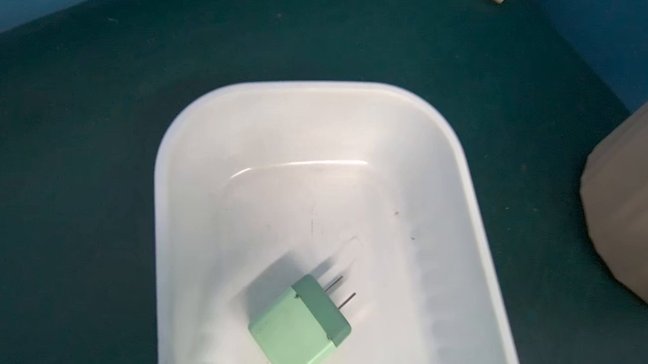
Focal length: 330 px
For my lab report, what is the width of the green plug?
Maybe 0.044 meters.
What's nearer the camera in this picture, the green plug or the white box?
I'd say the white box.
